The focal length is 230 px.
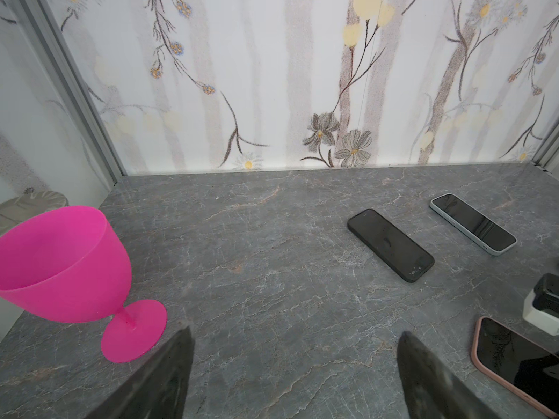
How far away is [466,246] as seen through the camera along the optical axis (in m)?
0.41

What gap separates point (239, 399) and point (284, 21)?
22.56 inches

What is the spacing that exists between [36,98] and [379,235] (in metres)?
0.63

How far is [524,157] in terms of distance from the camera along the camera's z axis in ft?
2.22

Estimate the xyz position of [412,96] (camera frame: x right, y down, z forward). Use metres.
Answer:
(0.328, -0.260, 0.552)

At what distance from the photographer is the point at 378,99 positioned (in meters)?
0.55

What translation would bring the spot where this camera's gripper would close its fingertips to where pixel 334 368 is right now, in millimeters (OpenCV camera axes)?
(62, 130, 186)

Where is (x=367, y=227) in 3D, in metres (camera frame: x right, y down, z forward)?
(0.169, 0.031, 0.433)

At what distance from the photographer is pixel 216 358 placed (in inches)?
11.58

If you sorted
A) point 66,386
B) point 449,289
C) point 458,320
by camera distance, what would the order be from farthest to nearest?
1. point 449,289
2. point 458,320
3. point 66,386

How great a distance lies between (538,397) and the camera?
9.76 inches

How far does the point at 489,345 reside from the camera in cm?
28.9

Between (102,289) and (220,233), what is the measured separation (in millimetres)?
226

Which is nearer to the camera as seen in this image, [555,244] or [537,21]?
[555,244]

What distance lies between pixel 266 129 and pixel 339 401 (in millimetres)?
508

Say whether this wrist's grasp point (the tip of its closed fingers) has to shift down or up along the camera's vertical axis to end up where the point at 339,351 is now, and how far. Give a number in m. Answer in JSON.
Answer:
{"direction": "down", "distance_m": 0.119}

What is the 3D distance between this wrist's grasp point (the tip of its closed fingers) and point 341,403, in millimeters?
231

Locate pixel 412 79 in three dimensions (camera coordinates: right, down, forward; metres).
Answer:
(0.316, -0.289, 0.529)

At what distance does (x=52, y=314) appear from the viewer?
0.678 ft

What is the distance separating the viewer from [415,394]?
0.08 m

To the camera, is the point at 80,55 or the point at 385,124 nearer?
the point at 80,55

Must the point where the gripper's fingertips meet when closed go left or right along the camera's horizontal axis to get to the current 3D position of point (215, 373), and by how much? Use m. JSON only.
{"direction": "left", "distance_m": 0.081}

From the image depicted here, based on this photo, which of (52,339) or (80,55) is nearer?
(52,339)

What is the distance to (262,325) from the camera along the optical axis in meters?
0.32

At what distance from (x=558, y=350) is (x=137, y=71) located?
2.617ft

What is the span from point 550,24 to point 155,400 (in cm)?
87.8

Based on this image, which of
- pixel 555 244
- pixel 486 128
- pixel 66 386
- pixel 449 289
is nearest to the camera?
pixel 66 386
